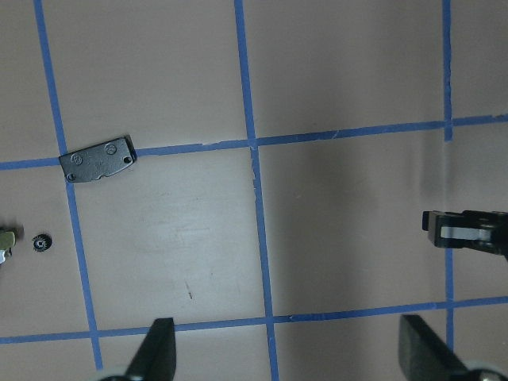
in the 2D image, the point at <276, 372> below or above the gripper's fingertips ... below
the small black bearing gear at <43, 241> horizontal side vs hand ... left
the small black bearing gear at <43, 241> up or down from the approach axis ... down
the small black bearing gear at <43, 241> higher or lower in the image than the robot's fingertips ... higher
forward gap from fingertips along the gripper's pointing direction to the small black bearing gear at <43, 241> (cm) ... 31
